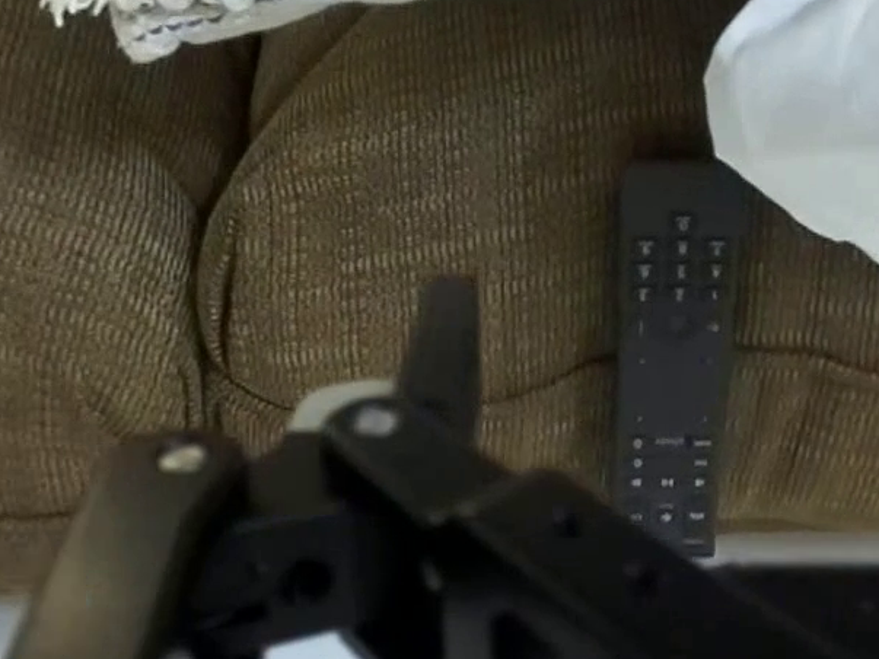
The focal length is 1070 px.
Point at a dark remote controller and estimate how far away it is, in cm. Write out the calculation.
Location: (685, 197)
Edges: (618, 356), (730, 359)
Size in pixels = √((730 - 618)² + (359 - 356)²) = 112 px
Real size ≈ 4.3 cm
Depth = focal length · real size / size in pixels = 1070 · 4.3 / 112 = 41.1 cm
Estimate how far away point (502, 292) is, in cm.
41.2
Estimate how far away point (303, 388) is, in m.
0.423
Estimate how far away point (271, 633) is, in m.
0.115
